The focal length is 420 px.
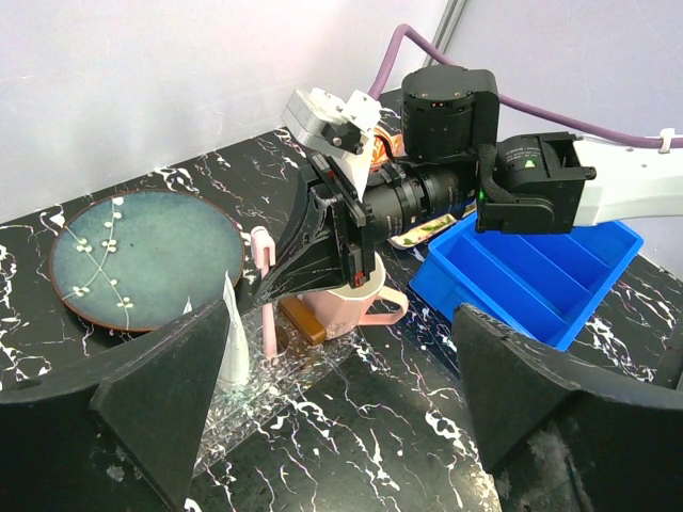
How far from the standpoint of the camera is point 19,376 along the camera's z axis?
399mm

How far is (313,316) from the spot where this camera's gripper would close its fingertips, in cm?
27.9

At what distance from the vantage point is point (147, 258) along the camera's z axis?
19.88 inches

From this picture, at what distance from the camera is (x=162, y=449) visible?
0.321ft

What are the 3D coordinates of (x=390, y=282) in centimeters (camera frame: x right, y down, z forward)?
(6.6, 3.1, 58.6)

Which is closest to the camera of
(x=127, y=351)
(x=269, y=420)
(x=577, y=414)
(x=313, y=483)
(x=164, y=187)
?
(x=577, y=414)

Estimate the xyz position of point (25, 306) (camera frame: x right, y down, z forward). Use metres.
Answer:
(-0.341, 0.050, 0.441)

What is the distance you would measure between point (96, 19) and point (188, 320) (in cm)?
45.6

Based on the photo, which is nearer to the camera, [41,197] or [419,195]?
[419,195]

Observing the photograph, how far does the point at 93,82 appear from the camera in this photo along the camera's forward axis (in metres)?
0.465

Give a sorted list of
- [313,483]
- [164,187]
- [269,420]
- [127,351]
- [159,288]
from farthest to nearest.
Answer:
[164,187] > [159,288] > [269,420] > [313,483] > [127,351]

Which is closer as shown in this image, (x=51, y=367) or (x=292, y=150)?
(x=51, y=367)

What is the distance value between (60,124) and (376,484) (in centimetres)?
52.3

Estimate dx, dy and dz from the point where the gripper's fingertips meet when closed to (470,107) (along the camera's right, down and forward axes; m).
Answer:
(0.092, -0.128, 0.144)

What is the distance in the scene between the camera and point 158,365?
9.5cm

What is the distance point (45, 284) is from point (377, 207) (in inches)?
15.44

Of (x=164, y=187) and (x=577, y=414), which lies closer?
(x=577, y=414)

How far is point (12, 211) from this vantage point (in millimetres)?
496

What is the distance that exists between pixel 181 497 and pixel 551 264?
603 mm

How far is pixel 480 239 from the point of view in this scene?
26.27 inches

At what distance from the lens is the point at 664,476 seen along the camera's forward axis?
2.20 inches

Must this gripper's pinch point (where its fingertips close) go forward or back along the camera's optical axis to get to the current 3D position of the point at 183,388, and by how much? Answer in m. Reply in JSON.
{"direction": "back", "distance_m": 0.039}

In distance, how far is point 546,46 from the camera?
793 millimetres

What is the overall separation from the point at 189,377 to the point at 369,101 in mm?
198

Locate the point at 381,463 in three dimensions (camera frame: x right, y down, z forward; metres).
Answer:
(0.040, 0.212, 0.430)

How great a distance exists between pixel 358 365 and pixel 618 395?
438mm

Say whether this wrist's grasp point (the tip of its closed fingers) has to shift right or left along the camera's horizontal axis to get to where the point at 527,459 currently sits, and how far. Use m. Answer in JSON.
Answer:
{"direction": "right", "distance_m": 0.042}
